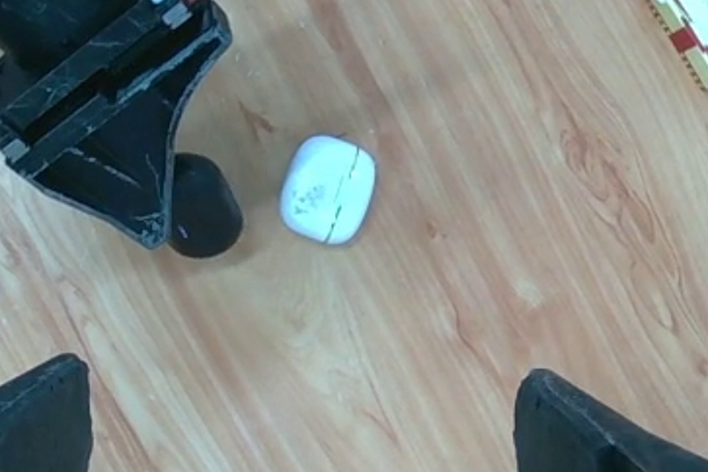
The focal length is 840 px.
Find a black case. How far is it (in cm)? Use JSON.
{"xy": [203, 209], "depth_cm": 38.9}
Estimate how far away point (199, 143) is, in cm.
44.7
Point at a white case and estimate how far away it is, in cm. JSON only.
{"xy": [328, 186], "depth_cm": 43.3}
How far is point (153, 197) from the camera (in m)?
0.365
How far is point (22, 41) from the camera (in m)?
0.299
